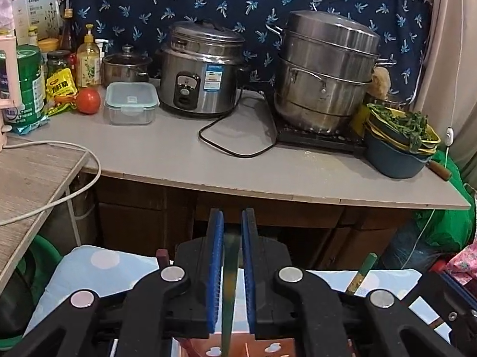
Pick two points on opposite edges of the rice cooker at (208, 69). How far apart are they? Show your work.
Real size ≈ 22.8 cm
Edges: (161, 62), (238, 74)
Size in the image = √((238 - 161)² + (74 - 62)²) = 78 px
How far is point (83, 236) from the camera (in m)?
0.728
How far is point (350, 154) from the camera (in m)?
0.836
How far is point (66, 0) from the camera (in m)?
0.955
